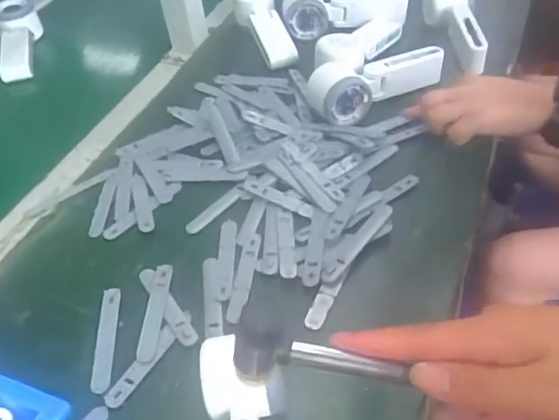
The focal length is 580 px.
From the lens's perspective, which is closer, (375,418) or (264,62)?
(375,418)

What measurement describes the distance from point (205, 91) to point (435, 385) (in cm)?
52.0

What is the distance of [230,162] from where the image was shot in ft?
2.002

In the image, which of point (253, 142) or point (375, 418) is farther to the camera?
point (253, 142)

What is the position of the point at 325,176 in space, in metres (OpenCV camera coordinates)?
(0.046, -0.033, 0.576)

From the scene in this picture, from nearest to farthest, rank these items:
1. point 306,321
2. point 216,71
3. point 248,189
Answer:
point 306,321
point 248,189
point 216,71

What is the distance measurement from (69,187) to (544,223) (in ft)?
3.602

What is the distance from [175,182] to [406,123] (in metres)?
0.259

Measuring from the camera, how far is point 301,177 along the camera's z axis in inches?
22.69

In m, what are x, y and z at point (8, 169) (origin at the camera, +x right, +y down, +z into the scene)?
(-0.455, -0.068, 0.968)

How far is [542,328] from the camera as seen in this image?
30.0cm

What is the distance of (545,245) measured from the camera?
32.20 inches

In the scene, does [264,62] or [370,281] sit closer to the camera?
[370,281]

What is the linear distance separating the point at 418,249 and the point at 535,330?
0.728ft

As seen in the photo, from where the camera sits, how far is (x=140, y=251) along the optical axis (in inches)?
21.12

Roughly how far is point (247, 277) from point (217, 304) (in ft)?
0.118

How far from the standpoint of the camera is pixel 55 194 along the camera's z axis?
23.92 inches

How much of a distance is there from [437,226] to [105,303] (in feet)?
1.008

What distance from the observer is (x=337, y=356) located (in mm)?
313

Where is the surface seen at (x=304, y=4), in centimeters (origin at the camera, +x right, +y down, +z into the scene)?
(3.3, -27.2, 76.4)

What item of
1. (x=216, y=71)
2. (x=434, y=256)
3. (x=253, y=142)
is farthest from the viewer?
(x=216, y=71)

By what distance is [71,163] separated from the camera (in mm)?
638

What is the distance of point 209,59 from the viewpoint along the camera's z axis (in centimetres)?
77.5
